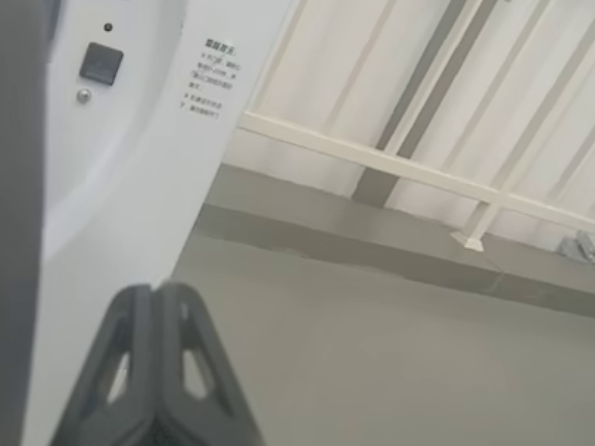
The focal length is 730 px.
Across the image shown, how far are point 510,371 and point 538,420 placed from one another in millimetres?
143

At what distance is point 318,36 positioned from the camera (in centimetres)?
146.1

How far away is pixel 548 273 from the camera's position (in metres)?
1.851

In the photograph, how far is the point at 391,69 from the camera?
1.589 meters

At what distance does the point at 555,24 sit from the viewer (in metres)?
1.607

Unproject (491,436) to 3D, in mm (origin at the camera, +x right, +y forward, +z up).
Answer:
(293, 1208, -329)

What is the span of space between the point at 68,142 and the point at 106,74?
46mm

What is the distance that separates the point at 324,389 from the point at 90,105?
0.780 metres

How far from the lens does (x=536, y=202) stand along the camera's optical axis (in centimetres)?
178.4

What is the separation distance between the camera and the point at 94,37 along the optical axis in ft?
1.278

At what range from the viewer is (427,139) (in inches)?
66.87

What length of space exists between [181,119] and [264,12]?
0.259ft

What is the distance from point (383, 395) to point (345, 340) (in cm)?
13.2

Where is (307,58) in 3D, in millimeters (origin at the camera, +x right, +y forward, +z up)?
(20, 1472, 330)

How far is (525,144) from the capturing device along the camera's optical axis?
167.6cm

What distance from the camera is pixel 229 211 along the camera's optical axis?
55.24 inches

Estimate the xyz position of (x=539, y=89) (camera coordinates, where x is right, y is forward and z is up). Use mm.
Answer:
(521, 1674, 292)
